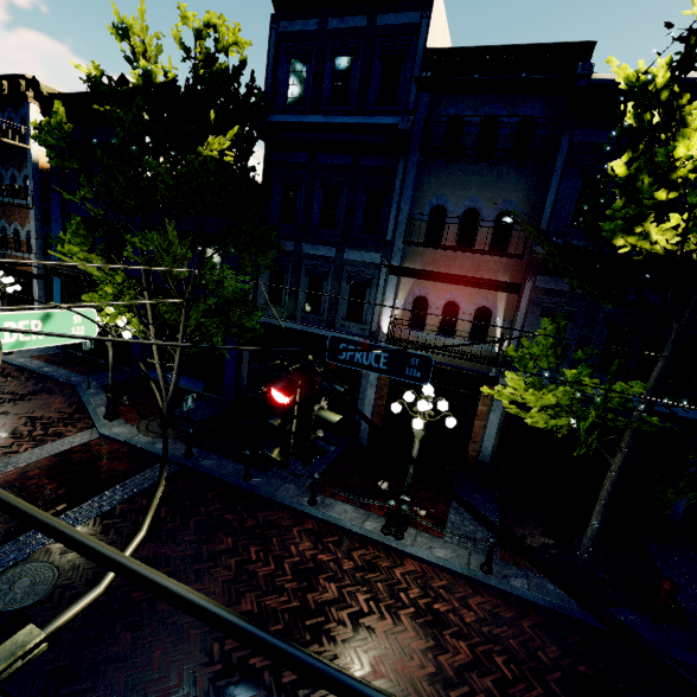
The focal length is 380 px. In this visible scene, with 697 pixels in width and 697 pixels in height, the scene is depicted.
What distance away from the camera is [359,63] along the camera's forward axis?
11970 mm

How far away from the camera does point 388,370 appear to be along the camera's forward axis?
598cm

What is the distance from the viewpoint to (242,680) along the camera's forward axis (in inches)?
217

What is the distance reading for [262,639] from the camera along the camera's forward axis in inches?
20.3

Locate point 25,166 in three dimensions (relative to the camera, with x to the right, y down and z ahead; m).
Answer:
(-15.16, -8.53, 17.92)

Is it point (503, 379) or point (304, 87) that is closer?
point (503, 379)

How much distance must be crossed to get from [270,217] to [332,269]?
3.27 m

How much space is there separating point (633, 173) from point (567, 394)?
11.5ft

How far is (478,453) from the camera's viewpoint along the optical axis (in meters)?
12.1

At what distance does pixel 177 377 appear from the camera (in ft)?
39.5

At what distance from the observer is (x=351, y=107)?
479 inches

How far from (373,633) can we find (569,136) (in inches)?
484

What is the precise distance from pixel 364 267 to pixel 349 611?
376 inches

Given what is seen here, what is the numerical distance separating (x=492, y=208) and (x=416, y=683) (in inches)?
445

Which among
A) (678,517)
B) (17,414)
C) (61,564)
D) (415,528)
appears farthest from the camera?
(17,414)

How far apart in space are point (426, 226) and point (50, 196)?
18735 millimetres

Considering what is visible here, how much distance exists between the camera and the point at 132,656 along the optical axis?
221 inches

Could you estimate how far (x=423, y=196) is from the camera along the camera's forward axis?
39.1 ft

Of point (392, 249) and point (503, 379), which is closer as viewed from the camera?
point (503, 379)

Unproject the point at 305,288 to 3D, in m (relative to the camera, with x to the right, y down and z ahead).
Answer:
(-1.55, -2.15, 13.75)

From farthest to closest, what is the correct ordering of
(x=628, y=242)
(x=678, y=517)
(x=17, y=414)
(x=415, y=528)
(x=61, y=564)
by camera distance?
1. (x=17, y=414)
2. (x=678, y=517)
3. (x=415, y=528)
4. (x=61, y=564)
5. (x=628, y=242)

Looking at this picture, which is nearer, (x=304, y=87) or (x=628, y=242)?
(x=628, y=242)

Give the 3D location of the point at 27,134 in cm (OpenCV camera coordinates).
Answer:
(-1451, -967, 1731)
